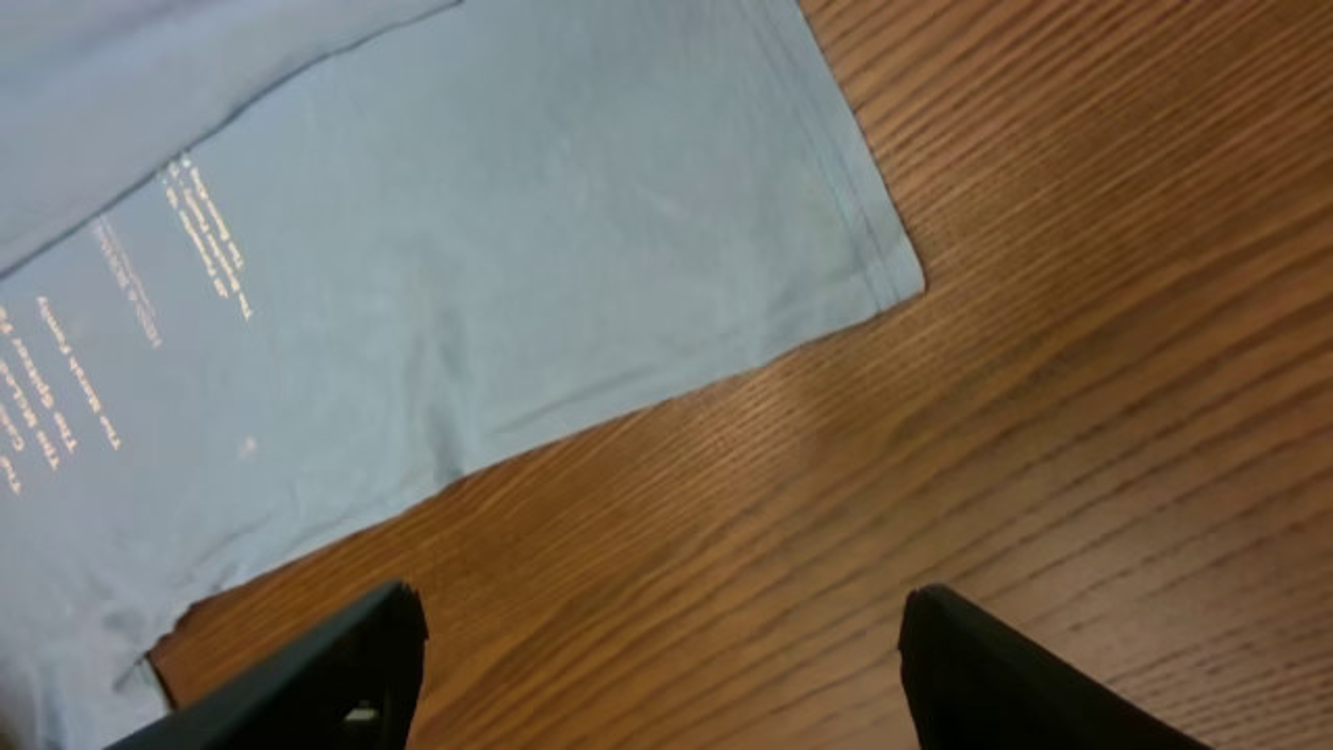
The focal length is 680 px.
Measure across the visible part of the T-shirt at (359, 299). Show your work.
Real span ≈ 17.9 cm
Edge pixels: (252, 107), (458, 476)
Span in the image = √((458 − 252)² + (476 − 107)²) = 423 px
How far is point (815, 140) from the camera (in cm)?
21.4
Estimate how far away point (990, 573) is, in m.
0.219
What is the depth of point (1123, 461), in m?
0.201
